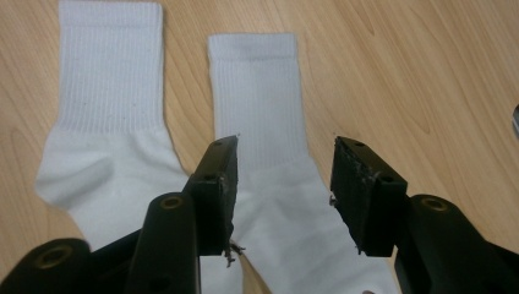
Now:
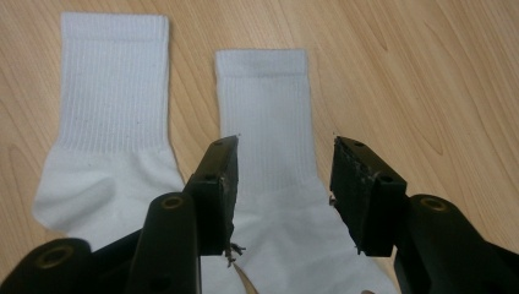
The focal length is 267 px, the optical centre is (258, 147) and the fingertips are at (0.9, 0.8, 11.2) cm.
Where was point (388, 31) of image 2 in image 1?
[374, 15]
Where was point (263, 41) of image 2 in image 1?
[254, 26]
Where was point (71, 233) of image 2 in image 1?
[72, 211]
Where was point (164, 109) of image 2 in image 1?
[159, 92]
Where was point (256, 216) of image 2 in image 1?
[250, 192]
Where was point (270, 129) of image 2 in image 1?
[262, 110]
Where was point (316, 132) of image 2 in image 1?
[306, 112]
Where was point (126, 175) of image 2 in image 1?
[124, 155]
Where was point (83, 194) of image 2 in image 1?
[83, 172]
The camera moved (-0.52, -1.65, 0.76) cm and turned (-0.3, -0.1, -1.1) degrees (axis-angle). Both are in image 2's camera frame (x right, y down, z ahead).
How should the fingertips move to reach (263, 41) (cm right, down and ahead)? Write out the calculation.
Match in image 1: (254, 26)
Lens distortion: small
Without the rotation = (254, 26) rotated by (0.3, 0.1, 1.1) degrees = (257, 24)
Parallax in y = 24 − 41 = -17 px
Pixels from centre = 24 − 147 = -123 px
Depth = (focal length × move down − pixels from centre × move ahead) ÷ parallax = (267 × (-1.65) − (-123) × 0.76) ÷ (-17) = (-440.55 − (-93.48)) ÷ (-17) = -347.07 ÷ (-17) = 20.4 cm
Right of the camera = (x − centre x) × depth ÷ focal length = (263 − 258) × 20.4 ÷ 267 = 0.4 cm
Down from the camera = (y − centre y) × depth ÷ focal length = (41 − 147) × 20.4 ÷ 267 = -8.1 cm
Offset = (right, down, depth) − fingertips = (0.4, -8.1, 20.4) − (0.9, 0.8, 11.2) = (-0.5, -8.9, 9.2) cm
Is that point where the fingertips would close? no
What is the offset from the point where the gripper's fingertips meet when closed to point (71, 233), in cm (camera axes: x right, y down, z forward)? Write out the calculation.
Match in image 1: (72, 211)
Lens distortion: small
Without the rotation = (72, 211) rotated by (0.3, 0.1, 1.1) degrees = (72, 206)
Parallax in y = 206 − 233 = -27 px
Pixels from centre = 206 − 147 = 59 px
Depth = (focal length × move down − pixels from centre × move ahead) ÷ parallax = (267 × (-1.65) − 59 × 0.76) ÷ (-27) = (-440.55 − 44.84) ÷ (-27) = -485.39 ÷ (-27) = 18.0 cm
Right of the camera ≈ -12.8 cm
Down from the camera ≈ 5.9 cm
Offset = (right, down, depth) − fingertips = (-12.8, 5.9, 18.0) − (0.9, 0.8, 11.2) = (-13.7, 5.1, 6.8) cm
Is that point where the fingertips would close? no
